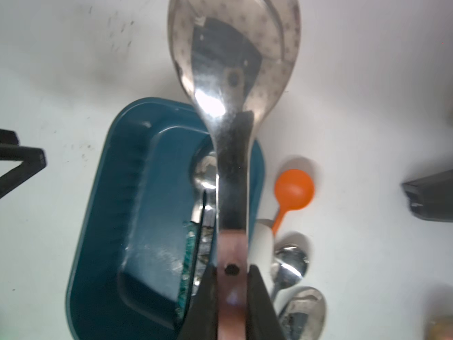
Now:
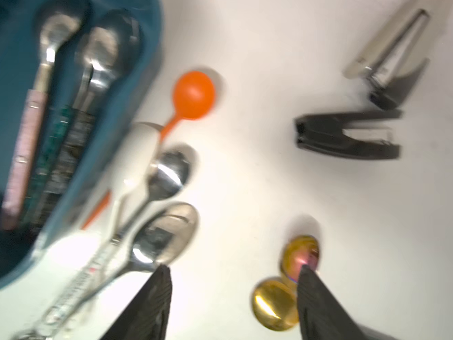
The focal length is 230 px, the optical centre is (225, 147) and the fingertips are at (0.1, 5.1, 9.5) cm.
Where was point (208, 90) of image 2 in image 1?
[307, 183]
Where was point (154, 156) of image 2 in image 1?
[273, 252]
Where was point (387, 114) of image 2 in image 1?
out of view
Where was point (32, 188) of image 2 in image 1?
[182, 292]
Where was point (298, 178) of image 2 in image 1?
[423, 247]
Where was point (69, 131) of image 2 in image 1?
[198, 244]
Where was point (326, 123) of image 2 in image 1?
[445, 190]
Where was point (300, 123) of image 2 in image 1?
[411, 193]
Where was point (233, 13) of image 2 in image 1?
[311, 99]
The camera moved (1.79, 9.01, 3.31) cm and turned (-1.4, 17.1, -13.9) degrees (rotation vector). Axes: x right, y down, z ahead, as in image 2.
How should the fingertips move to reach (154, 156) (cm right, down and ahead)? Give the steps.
Match in image 1: (273, 252)
Lens distortion: small, but non-square pixels can throw off triangulation
Estimated depth ≈ 21.4 cm
Right of the camera = (x - centre x) × depth / focal length = (154 - 225) × 21.4 / 230 = -6.6 cm
Down from the camera = (y - centre y) × depth / focal length = (156 - 147) × 21.4 / 230 = 0.8 cm
From the fingertips = (right, down, depth) - fingertips = (-6.6, 0.8, 21.4) - (0.1, 5.1, 9.5) = (-6.7, -4.3, 11.9) cm
Would the fingertips close on that exact spot? no
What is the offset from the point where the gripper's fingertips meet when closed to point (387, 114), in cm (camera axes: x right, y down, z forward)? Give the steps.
Match in image 1: out of view, so can't triangulate
Estimated depth ≈ 24.1 cm
Right of the camera ≈ 17.0 cm
Down from the camera ≈ -3.1 cm
From the fingertips = (right, down, depth) - fingertips = (17.0, -3.1, 24.1) - (0.1, 5.1, 9.5) = (16.9, -8.2, 14.6) cm
Would the fingertips close on that exact spot? no
